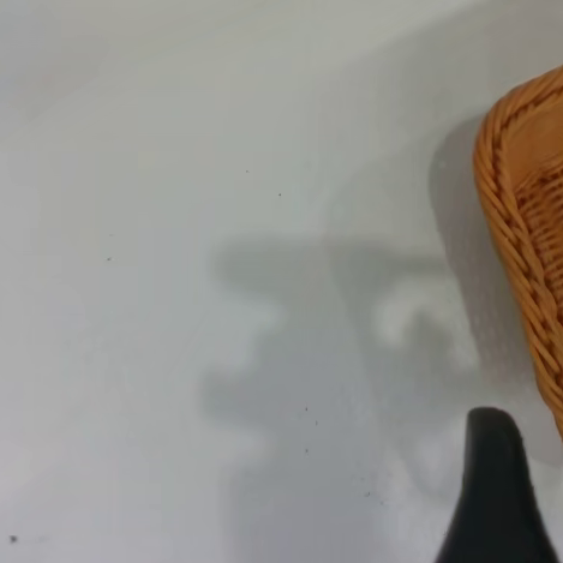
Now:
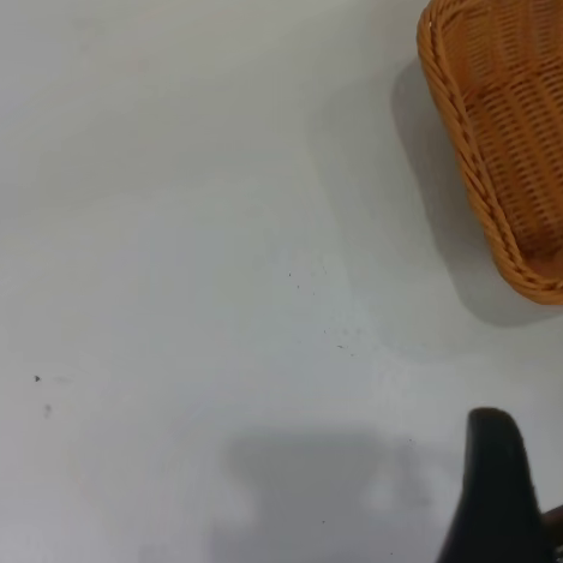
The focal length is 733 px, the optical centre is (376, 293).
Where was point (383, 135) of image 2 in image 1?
[415, 222]
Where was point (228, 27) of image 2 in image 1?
[217, 80]
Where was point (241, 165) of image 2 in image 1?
[240, 266]
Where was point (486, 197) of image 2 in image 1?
[560, 373]
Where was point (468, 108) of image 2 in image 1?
[526, 198]
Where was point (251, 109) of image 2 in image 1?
[250, 192]
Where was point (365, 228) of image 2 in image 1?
[393, 343]
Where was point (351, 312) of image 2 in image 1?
[377, 449]
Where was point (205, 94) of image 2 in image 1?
[191, 173]
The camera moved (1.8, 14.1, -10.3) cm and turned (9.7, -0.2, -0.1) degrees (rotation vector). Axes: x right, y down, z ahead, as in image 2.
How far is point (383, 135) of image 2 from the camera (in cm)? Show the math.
Match in image 1: (415, 222)
Lens distortion: small
Without the rotation = (415, 222) rotated by (-9.7, 0.2, 0.1) degrees = (418, 346)
Parallax in y = 346 - 135 = 211 px
Pixels from centre = 346 - 293 = 53 px
Depth = (focal length * move down - pixels from centre * move ahead) / parallax = (733 * 14.1 - 53 * (-10.3)) / 211 = (10335.3 - (-545.9)) / 211 = 10881.2 / 211 = 51.6 cm
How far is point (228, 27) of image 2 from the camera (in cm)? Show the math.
Match in image 1: (217, 80)
Lens distortion: small
Without the rotation = (217, 80) rotated by (-9.7, 0.2, 0.1) degrees = (225, 209)
Parallax in y = 209 - 27 = 182 px
Pixels from centre = 209 - 293 = -84 px
Depth = (focal length * move down - pixels from centre * move ahead) / parallax = (733 * 14.1 - (-84) * (-10.3)) / 182 = (10335.3 - 865.2) / 182 = 9470.1 / 182 = 52.0 cm
